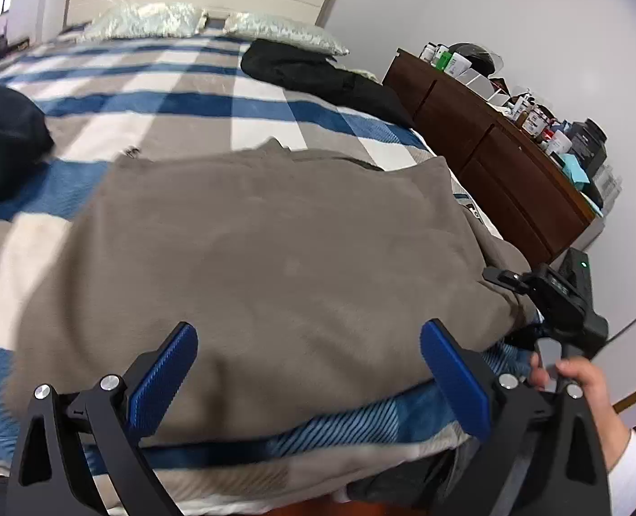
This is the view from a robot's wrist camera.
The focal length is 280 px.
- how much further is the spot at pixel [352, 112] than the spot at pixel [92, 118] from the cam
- Close to 382 mm.
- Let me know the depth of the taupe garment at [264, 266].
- Roughly 256 mm.
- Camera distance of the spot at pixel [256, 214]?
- 299 mm or so.
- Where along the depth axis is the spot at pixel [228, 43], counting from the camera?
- Depth: 1023 mm.
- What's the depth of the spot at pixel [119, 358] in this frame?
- It's roughly 155 mm from the lens.
